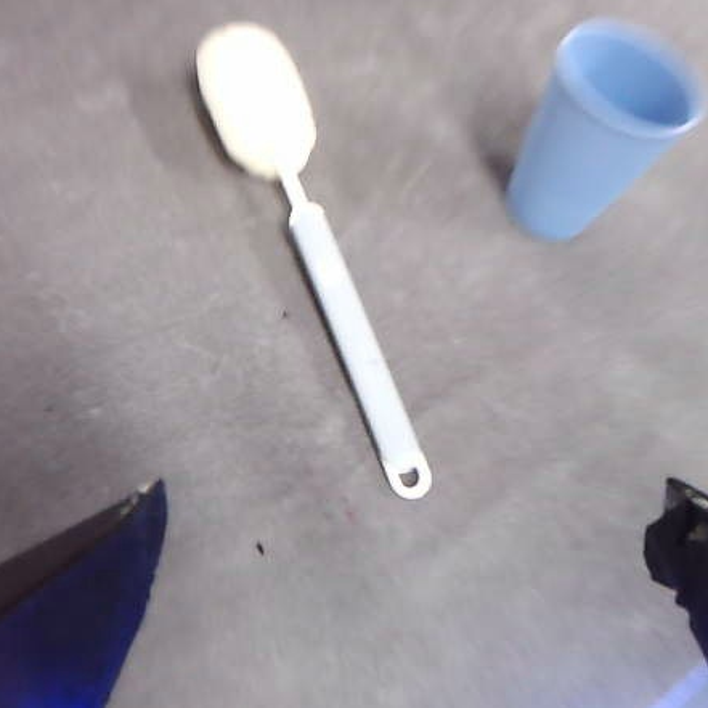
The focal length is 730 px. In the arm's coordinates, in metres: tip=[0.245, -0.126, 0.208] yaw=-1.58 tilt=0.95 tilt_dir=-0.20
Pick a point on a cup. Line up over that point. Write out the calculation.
Cup: at (622, 100)
Spot straight below the gripper: (290, 682)
Error right in the image ≈ 0.154 m
Error up in the image ≈ 0.304 m
Image right, in the arm's axes = (cos(yaw), sin(yaw)) = (cos(-1.58), sin(-1.58)) = (-0.009, -1.000)
Image up, in the arm's axes = (-sin(yaw), cos(yaw)) = (1.000, -0.009)
Move = error right × image right + error up × image up = 0.154 × (-0.009, -1.000) + 0.304 × (1.000, -0.009) = (0.303, -0.157) m
New position = tip + move = (0.245, -0.126) + (0.303, -0.157) = (0.548, -0.283) m
Distance to move = √(0.303² + (-0.157)²) = 0.341 m
Lined up before the move (within 0.02 m)? 0.341 ≥ 0.02, so no
